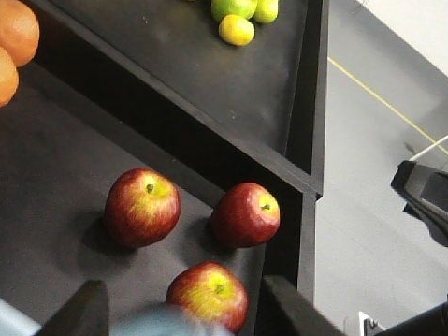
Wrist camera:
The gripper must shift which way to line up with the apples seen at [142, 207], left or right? left
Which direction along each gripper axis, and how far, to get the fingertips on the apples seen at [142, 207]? left 1.5 inches, down 4.1 inches and forward 12.2 inches
